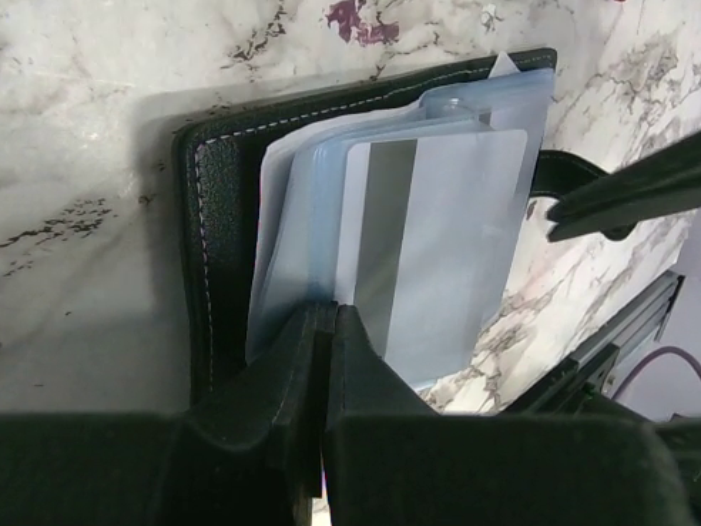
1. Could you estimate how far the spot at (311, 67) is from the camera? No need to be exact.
12 cm.
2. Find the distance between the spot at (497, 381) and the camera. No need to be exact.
31 cm.
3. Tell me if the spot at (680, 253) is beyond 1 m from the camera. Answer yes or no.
No.
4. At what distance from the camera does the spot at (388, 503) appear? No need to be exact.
3 cm.
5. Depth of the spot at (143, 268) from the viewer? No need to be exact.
11 cm.
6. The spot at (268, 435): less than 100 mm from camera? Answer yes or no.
Yes.
